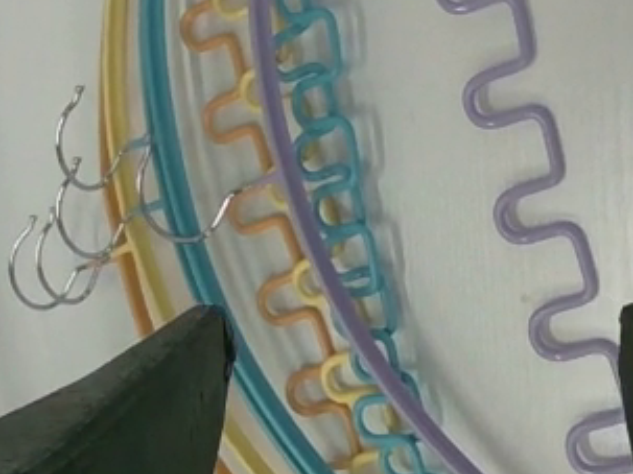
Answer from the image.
Depth to the spot at pixel x=341, y=358, please.
=> ~16.8 inches
Depth to the spot at pixel x=251, y=115, please.
=> ~17.6 inches
Depth to the spot at pixel x=97, y=257, please.
=> ~20.2 inches
Depth to the spot at pixel x=339, y=80, please.
=> ~16.0 inches
Depth to the spot at pixel x=356, y=399, please.
=> ~16.7 inches
Depth to the spot at pixel x=163, y=408, please.
=> ~4.6 inches
How far are the spot at pixel x=97, y=257 and the spot at pixel x=356, y=399 from each other?
=> ~6.9 inches
